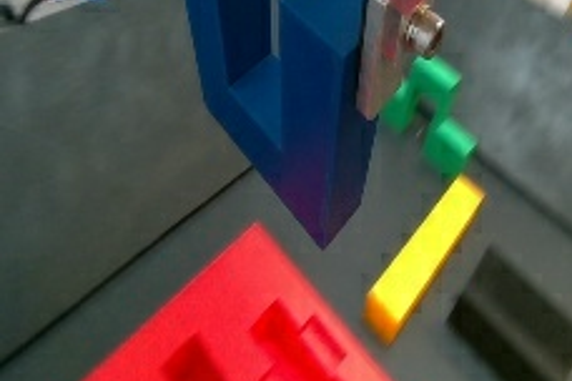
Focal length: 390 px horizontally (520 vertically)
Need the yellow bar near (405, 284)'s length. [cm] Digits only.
21
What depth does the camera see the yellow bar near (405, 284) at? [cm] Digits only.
42
